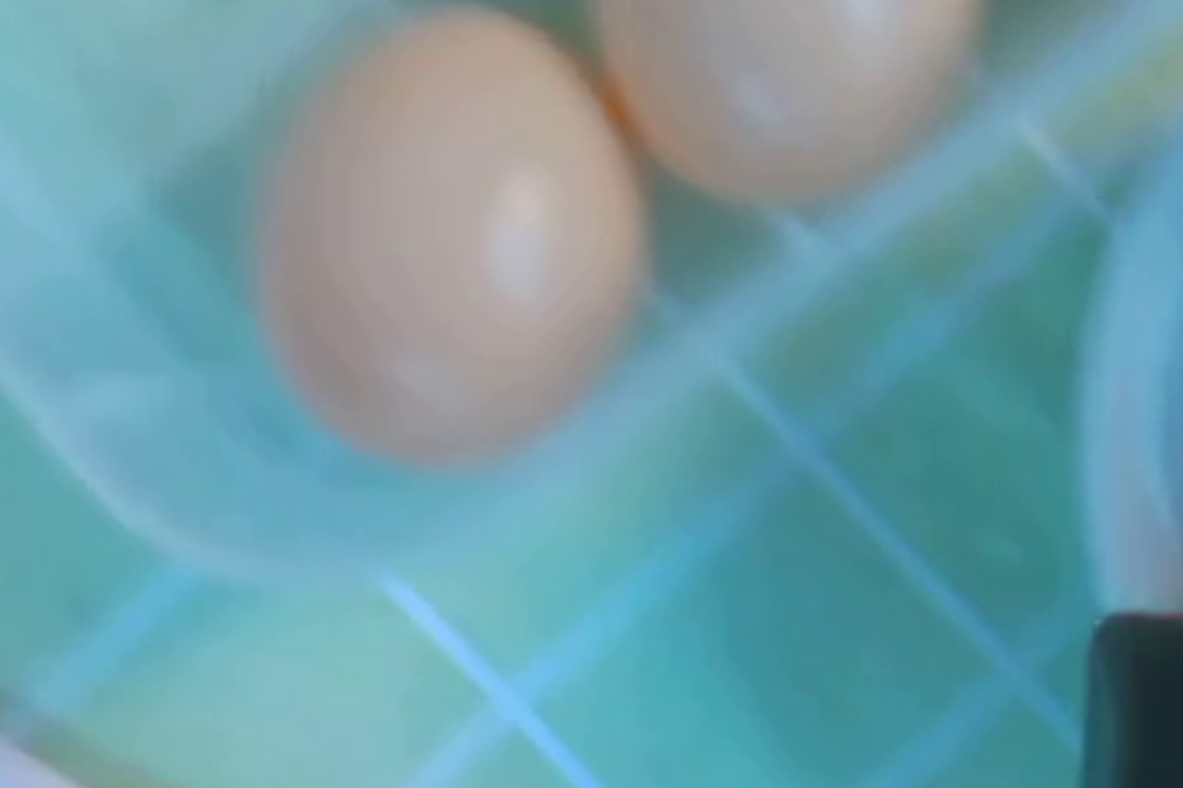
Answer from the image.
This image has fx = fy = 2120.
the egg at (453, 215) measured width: 4.4 centimetres.
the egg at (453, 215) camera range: 22.3 centimetres.
